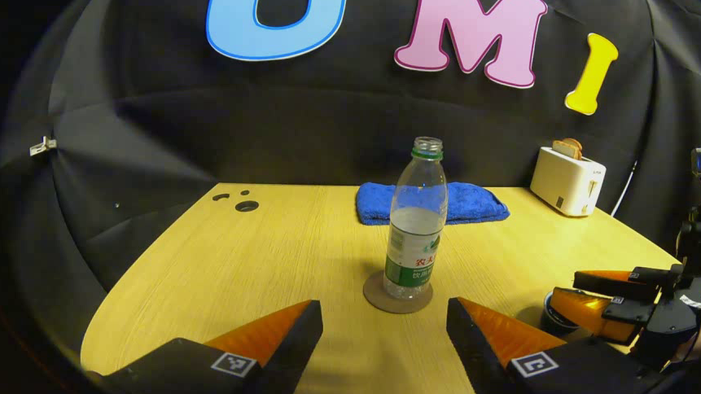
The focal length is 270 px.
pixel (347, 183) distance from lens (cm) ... 65
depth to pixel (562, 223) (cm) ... 51
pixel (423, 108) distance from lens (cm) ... 53
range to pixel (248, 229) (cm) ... 50
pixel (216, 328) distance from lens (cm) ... 27
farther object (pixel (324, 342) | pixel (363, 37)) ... pixel (363, 37)
